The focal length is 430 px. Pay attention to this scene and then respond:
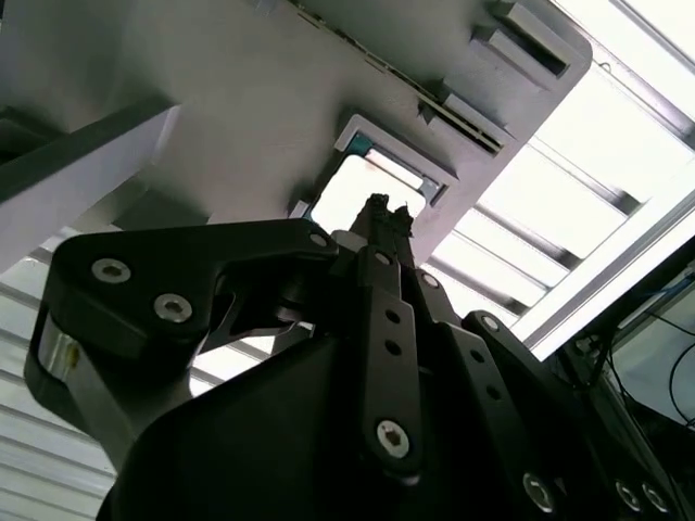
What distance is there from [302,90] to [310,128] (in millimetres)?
17

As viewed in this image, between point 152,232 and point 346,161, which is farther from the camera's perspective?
point 346,161

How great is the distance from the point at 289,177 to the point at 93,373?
0.152 m

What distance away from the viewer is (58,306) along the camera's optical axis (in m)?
0.071

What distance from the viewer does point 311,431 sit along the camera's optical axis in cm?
6.7

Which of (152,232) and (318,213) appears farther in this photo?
(318,213)

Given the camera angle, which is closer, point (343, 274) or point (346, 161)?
point (343, 274)

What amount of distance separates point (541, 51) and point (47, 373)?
7.17 inches

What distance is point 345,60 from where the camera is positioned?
0.594 ft

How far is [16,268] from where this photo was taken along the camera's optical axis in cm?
25.3

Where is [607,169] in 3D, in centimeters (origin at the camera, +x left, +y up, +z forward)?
(-12.8, 4.3, 20.8)

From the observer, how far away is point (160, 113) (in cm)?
18.2

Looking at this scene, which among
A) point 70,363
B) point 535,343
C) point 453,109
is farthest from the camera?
point 535,343

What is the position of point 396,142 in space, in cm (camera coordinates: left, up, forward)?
(-2.2, 5.0, 18.8)

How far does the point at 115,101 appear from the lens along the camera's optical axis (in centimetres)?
19.4

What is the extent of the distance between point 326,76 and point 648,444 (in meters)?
1.209

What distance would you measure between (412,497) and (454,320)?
0.200 feet

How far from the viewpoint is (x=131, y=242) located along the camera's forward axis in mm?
83

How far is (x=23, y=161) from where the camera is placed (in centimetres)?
11.8

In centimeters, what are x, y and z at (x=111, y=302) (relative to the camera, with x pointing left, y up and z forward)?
(3.8, -0.7, 6.9)

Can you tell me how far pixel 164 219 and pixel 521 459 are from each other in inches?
7.38

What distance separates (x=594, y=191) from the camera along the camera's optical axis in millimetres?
214

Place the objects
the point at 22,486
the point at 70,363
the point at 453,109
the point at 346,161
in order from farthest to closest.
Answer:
1. the point at 22,486
2. the point at 346,161
3. the point at 453,109
4. the point at 70,363
